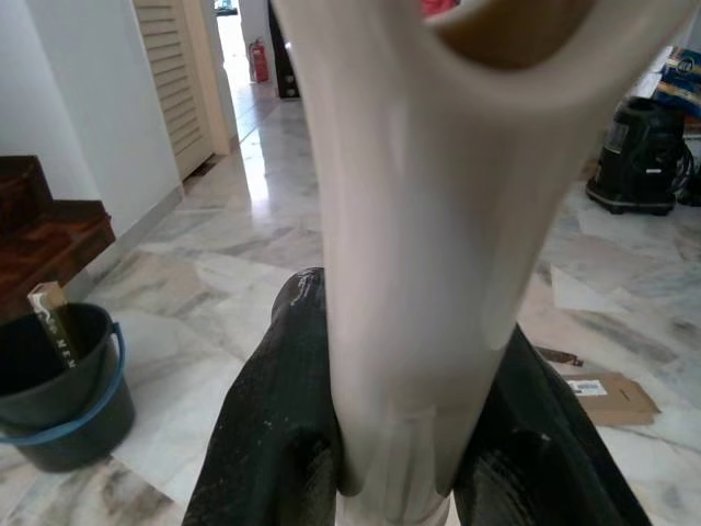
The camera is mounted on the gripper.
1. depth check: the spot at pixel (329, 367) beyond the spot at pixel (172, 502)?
no
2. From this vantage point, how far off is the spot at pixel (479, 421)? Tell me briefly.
6.1 cm, roughly.
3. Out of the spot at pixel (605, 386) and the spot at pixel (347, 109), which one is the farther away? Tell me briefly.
The spot at pixel (605, 386) is further.
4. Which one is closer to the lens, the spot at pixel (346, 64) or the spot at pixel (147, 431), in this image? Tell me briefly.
That would be the spot at pixel (346, 64).
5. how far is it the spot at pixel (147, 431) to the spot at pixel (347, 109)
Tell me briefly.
roughly 114.9 cm
